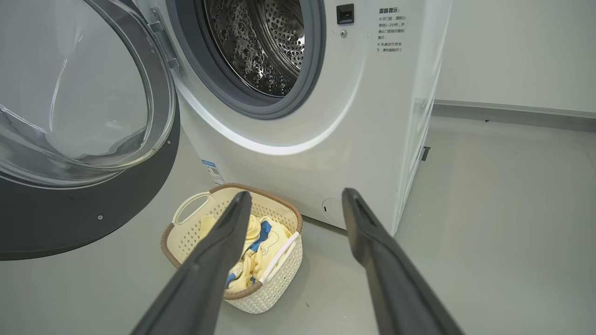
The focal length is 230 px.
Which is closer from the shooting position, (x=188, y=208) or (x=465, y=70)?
(x=188, y=208)

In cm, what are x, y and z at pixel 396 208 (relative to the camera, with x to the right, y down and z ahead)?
(17.8, 7.7, 42.0)

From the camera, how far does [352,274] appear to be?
0.49 metres

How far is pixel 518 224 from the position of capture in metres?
0.50

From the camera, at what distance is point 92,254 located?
0.67 m

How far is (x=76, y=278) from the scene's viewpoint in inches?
24.03

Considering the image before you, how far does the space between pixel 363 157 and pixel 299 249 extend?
0.22 meters

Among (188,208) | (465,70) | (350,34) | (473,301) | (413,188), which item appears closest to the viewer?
(350,34)

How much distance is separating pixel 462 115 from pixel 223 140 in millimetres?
860

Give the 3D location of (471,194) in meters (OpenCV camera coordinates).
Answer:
(0.445, 0.072, 0.585)

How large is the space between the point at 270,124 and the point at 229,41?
0.19 meters

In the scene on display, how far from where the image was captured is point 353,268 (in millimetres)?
497

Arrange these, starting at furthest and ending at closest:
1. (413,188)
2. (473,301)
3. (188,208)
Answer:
(413,188) → (188,208) → (473,301)

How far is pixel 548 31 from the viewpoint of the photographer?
59.0cm

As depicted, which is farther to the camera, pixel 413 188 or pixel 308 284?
pixel 413 188

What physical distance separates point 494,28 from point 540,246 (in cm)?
59.8

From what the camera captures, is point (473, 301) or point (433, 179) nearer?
point (473, 301)

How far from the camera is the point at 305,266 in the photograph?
1.711 feet

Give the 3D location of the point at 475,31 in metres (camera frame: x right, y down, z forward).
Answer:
(0.528, -0.400, 0.667)

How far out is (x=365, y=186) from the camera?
16.57 inches

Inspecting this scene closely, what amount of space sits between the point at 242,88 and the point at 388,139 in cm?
31.2

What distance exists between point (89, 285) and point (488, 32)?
1.31 m

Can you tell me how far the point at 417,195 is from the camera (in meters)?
0.62
